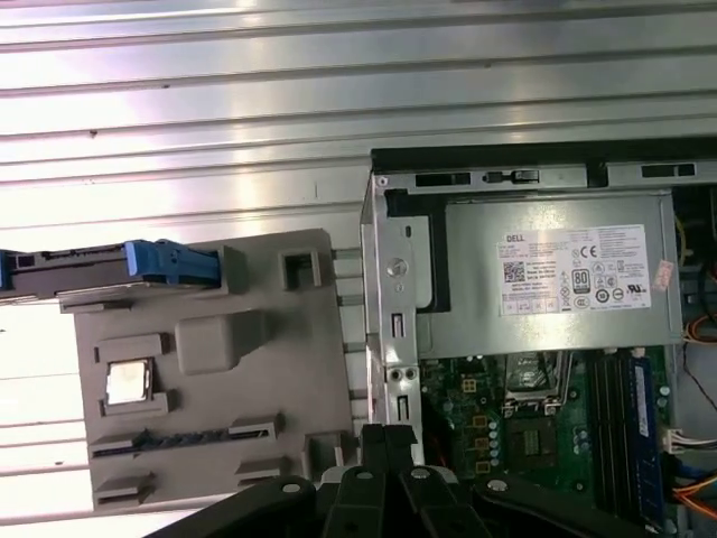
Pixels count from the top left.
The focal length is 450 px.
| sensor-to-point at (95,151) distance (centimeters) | 38.0 |
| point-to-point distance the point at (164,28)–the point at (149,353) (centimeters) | 28.0 |
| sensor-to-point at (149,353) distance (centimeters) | 35.7 |
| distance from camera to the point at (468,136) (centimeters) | 38.7 |
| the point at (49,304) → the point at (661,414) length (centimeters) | 51.9 |
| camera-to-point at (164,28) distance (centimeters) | 38.5 |
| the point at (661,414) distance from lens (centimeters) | 36.1 |
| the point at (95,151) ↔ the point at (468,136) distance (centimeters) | 32.3 |
